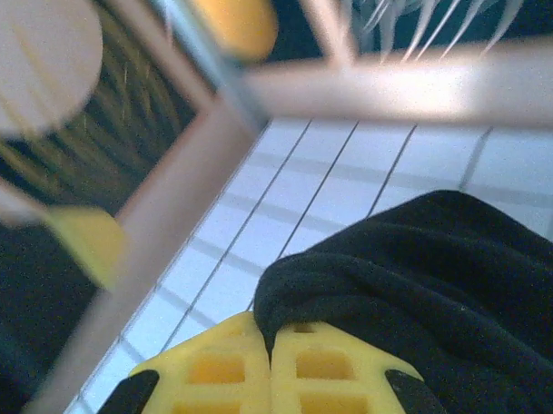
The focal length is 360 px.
1. From where the fingers are now, what move reaches the black cloth @ (478, 327)? Give all three directions. Report lengths in mm. Reply in plain English.
The gripper-frame move from the fingertips to the black cloth @ (478, 327) is 50 mm right, 7 mm up and 5 mm back.
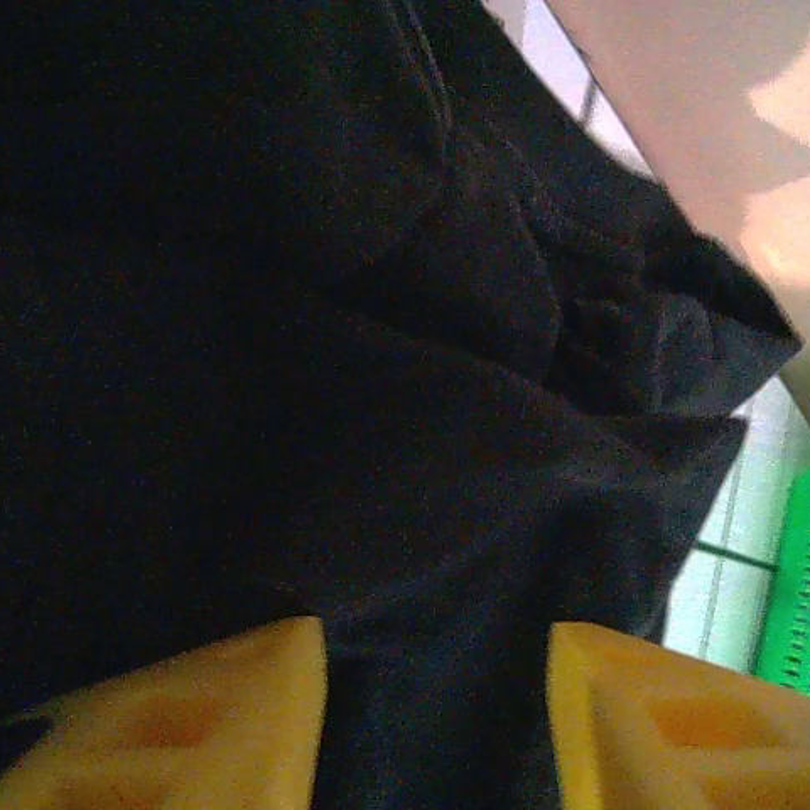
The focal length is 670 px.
2. From where the fingers are now, what move reaches the black cloth @ (287, 319)? Give all three directions. Report lengths in mm. Reply in plain English.
The gripper-frame move from the fingertips to the black cloth @ (287, 319) is 19 mm left, 44 mm up and 15 mm forward.
